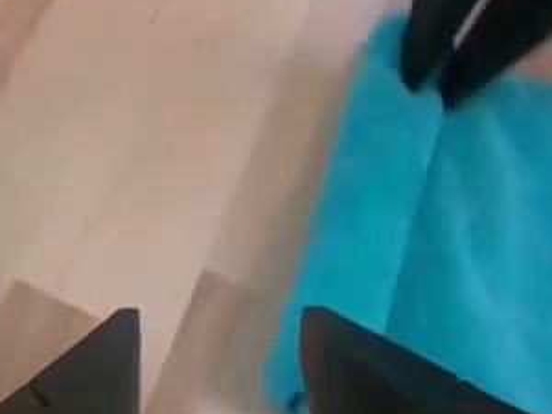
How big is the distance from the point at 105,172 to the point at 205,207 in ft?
0.10

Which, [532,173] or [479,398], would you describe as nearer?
[479,398]

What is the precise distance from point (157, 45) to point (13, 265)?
89 millimetres

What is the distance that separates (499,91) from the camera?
24.6 cm

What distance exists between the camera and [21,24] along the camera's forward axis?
0.567ft

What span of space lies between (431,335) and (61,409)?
139 mm

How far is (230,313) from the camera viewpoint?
0.16 m

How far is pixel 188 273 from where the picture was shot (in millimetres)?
159

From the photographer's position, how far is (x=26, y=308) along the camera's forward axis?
5.34 inches

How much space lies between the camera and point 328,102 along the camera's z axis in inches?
8.41

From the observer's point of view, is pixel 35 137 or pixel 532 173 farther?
pixel 532 173

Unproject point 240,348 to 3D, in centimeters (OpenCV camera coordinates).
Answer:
(-1.0, 3.7, 15.6)

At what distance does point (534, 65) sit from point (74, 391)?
0.25 m

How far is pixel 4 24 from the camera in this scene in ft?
0.56

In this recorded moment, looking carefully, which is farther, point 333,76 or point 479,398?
point 333,76

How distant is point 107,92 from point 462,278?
0.399 feet

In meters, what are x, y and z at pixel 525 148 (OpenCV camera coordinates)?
(0.088, -0.021, 0.238)

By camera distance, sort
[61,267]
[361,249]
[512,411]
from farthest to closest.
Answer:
[361,249] → [61,267] → [512,411]

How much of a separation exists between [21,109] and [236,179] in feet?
0.22

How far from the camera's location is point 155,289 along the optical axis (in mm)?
153

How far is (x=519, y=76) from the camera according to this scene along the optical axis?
10.25 inches

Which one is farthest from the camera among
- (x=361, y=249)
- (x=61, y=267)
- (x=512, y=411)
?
(x=361, y=249)

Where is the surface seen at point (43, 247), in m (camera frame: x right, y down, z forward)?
(-0.059, 0.010, 0.144)
